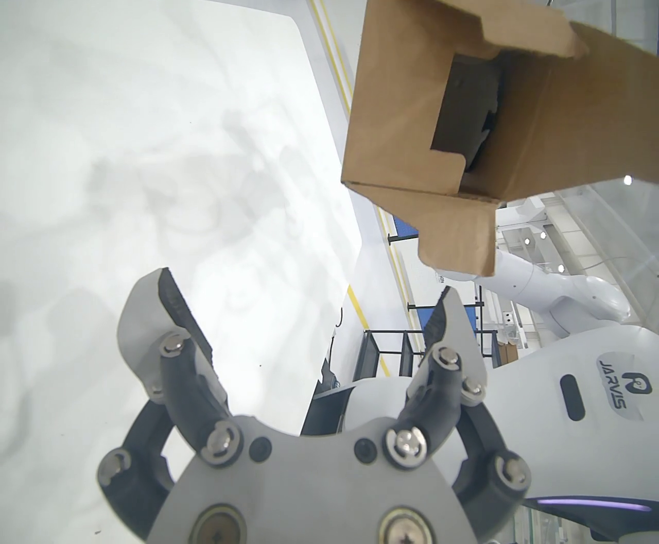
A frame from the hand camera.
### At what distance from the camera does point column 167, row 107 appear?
9.7 inches from the camera.

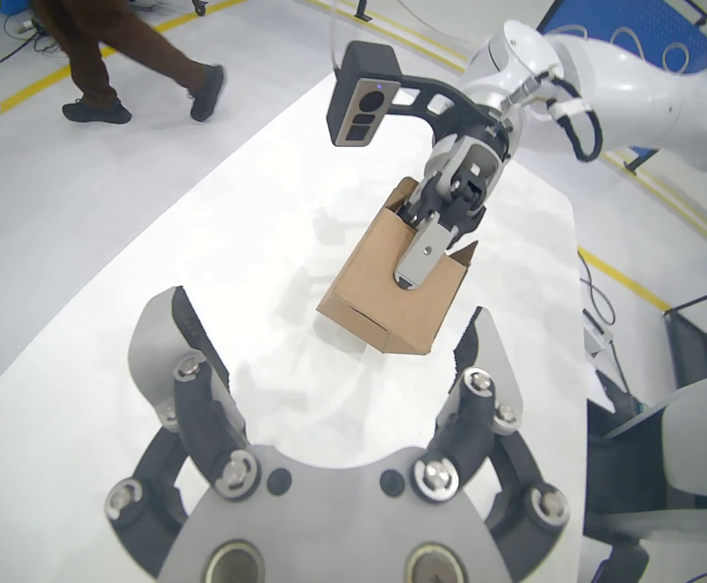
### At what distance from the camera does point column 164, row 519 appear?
2.4 inches from the camera.

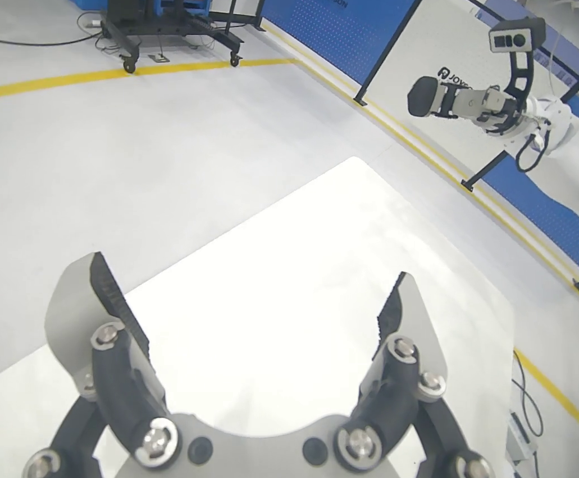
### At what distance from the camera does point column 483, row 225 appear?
99.4 inches from the camera.

